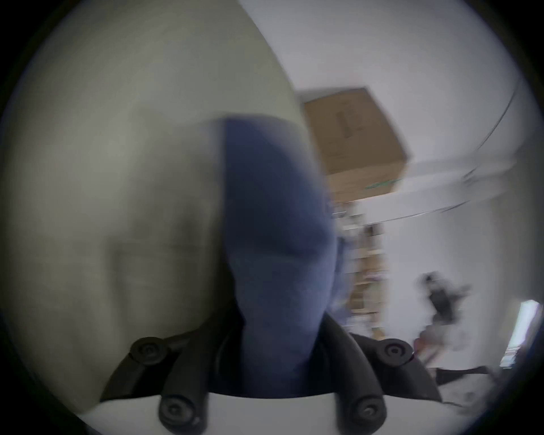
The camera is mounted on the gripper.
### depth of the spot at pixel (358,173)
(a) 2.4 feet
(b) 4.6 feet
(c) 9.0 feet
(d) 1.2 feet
a

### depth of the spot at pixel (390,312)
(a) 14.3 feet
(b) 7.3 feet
b

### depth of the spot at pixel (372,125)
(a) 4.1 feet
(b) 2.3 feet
b

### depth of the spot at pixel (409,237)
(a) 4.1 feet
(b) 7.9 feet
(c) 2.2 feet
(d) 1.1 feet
b

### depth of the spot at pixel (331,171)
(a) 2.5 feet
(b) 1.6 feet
a

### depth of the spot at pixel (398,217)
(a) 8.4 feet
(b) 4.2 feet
a

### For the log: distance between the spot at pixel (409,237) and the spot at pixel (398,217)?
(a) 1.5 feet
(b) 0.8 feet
a

